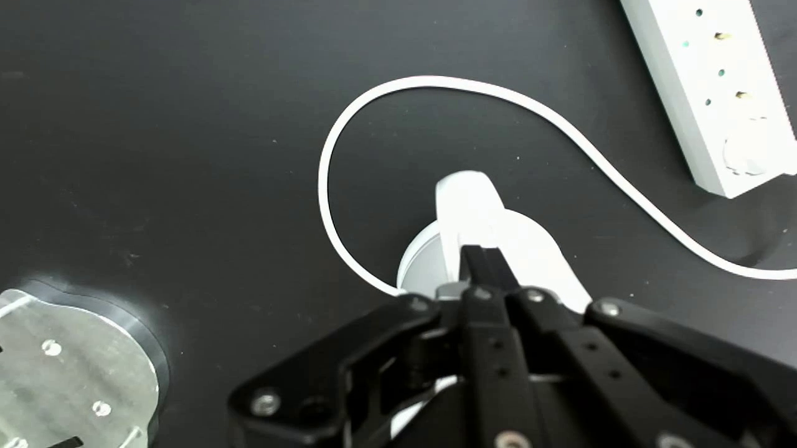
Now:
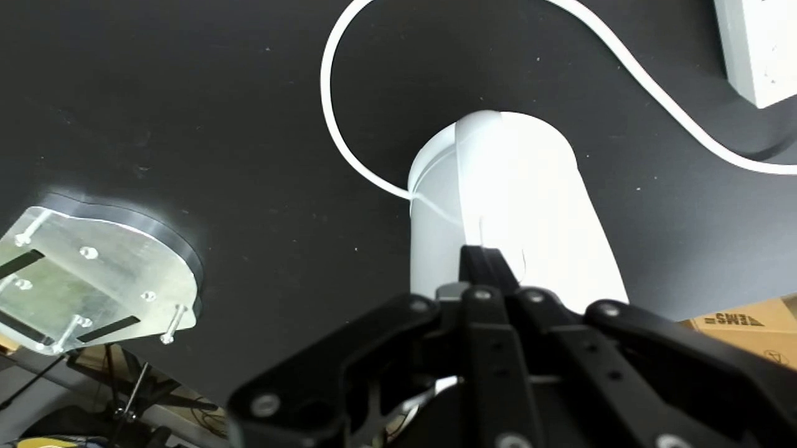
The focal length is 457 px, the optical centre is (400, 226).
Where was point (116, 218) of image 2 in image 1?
[92, 308]
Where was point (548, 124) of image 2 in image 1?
[532, 220]
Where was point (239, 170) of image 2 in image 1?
[229, 261]
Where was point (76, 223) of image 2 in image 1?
[49, 309]
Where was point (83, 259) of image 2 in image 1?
[41, 356]
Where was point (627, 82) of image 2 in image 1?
[602, 182]
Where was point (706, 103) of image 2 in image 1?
[680, 205]
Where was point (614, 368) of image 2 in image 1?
on the gripper
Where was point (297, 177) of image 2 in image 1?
[286, 270]
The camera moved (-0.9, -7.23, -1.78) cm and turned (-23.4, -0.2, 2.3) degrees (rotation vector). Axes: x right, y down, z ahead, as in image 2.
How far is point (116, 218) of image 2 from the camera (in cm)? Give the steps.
In image 1: (92, 308)
Lens distortion: small
Corrected for the turn = (92, 308) rotated by (23.4, 0.2, -2.3) degrees = (92, 131)
Disparity in y = 131 − 218 = -87 px
Pixels from centre = 131 − 226 = -95 px
Depth = (focal length × move down − pixels from centre × move ahead) / disparity = (457 × (-7.23) − (-95) × (-1.78)) / (-87) = (-3304.11 − 169.1) / (-87) = -3473.21 / (-87) = 39.9 cm
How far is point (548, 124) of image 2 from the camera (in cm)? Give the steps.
In image 1: (532, 220)
Lens distortion: small
Corrected for the turn = (532, 220) rotated by (23.4, 0.2, -2.3) degrees = (542, 15)
Disparity in y = 15 − 124 = -109 px
Pixels from centre = 15 − 226 = -211 px
Depth = (focal length × move down − pixels from centre × move ahead) / disparity = (457 × (-7.23) − (-211) × (-1.78)) / (-109) = (-3304.11 − 375.58) / (-109) = -3679.69 / (-109) = 33.8 cm
